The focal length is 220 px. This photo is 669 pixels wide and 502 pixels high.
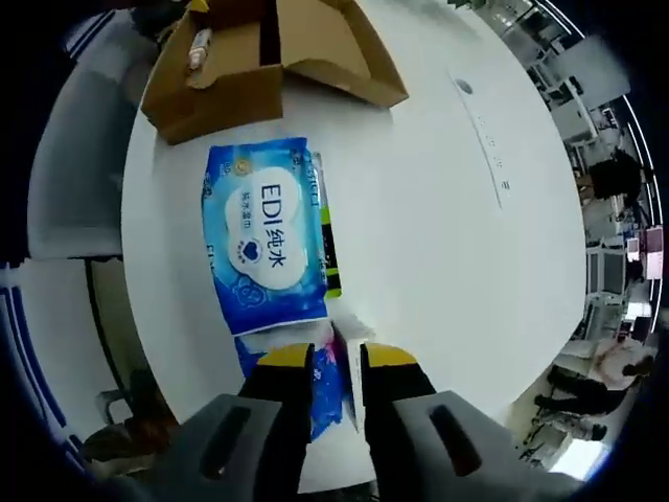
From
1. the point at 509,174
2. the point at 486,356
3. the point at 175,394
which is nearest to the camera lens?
the point at 175,394

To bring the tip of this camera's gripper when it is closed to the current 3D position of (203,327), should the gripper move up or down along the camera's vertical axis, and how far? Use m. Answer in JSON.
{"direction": "down", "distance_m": 0.036}

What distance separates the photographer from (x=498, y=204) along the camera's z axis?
286 millimetres

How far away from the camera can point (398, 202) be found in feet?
0.829

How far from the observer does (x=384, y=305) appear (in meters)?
0.243

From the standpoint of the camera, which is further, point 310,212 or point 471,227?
point 471,227

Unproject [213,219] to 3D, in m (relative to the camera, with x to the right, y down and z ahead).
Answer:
(-0.117, -0.027, 0.187)

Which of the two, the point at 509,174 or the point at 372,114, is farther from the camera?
the point at 509,174

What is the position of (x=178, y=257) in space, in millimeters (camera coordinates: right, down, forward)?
(-180, 12, 205)

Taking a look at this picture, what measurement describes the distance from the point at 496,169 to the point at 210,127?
43.7cm

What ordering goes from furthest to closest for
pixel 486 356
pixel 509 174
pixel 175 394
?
1. pixel 509 174
2. pixel 486 356
3. pixel 175 394

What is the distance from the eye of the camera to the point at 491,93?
314 mm

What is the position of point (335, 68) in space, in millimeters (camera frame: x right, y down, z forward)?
(0, -169, 158)

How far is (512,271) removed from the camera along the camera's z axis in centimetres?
28.7

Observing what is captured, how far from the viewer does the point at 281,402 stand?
64 millimetres

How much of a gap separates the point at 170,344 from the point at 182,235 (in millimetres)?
137

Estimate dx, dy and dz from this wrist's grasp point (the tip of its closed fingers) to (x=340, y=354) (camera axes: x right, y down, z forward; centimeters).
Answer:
(-0.7, 4.8, 6.8)

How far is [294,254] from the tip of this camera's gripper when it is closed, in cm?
9.7

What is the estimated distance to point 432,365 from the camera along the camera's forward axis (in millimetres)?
252

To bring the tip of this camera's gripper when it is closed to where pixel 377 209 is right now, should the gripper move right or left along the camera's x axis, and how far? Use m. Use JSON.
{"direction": "right", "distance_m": 0.037}

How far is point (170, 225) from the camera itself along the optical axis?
0.205 meters

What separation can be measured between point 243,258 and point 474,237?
296mm

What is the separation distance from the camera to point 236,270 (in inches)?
7.43

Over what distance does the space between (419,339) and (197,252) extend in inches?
11.29

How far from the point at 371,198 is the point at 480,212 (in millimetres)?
178

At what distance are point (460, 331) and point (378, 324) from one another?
13.3 cm

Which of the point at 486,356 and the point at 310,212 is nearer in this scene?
the point at 310,212
